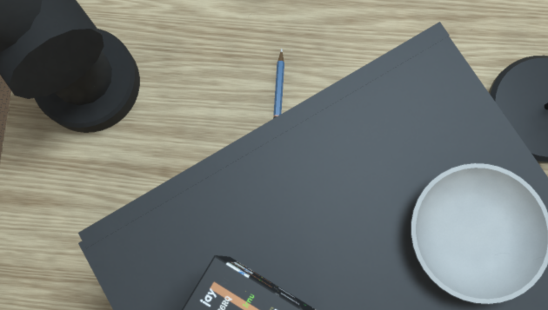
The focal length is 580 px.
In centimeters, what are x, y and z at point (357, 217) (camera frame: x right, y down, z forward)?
(6.1, 4.5, 42.1)

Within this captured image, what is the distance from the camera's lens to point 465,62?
44.3 cm

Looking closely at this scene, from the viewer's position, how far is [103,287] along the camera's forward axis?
410mm

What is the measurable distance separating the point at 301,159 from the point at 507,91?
351mm

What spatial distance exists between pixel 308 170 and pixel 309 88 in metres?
0.28

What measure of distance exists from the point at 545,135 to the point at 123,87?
47.8cm

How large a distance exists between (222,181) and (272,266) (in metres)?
0.07

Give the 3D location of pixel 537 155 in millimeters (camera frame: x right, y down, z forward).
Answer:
(293, 1, 656)

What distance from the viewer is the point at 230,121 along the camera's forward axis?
678 mm

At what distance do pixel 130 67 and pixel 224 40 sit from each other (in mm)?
119

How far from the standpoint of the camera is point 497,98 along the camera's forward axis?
0.67 meters

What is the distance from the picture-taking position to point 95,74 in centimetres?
60.0

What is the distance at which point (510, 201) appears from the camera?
0.41m

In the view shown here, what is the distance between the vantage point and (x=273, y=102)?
2.240ft

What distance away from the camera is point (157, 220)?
0.42 m

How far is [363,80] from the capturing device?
439 millimetres

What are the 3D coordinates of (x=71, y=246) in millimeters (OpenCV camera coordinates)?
(-231, 104, 650)
